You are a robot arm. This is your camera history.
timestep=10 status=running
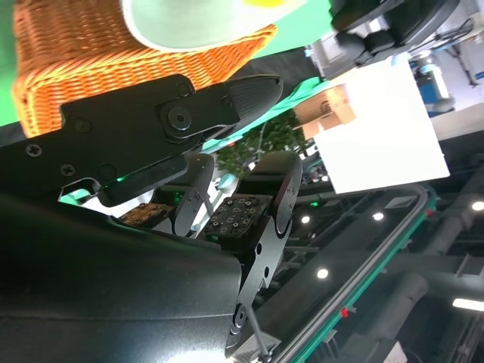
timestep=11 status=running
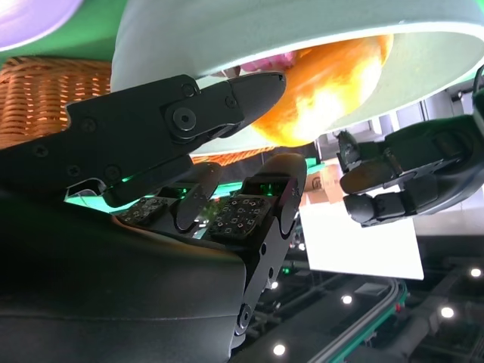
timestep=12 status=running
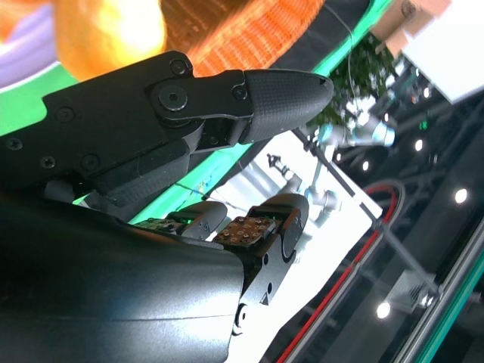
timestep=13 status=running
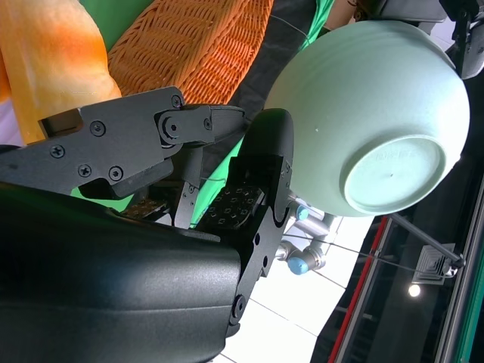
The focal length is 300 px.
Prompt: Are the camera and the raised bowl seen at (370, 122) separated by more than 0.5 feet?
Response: yes

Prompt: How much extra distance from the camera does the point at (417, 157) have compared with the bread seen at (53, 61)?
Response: around 0.4 feet

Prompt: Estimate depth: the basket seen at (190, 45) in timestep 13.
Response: around 0.8 feet

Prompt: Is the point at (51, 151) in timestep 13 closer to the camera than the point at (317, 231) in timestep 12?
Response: yes

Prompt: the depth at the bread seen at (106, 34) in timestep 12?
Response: around 0.4 feet

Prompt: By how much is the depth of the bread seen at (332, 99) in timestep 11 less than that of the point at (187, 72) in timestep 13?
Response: 0.3 feet

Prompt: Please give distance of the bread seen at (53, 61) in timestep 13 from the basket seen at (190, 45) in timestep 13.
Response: around 0.5 feet

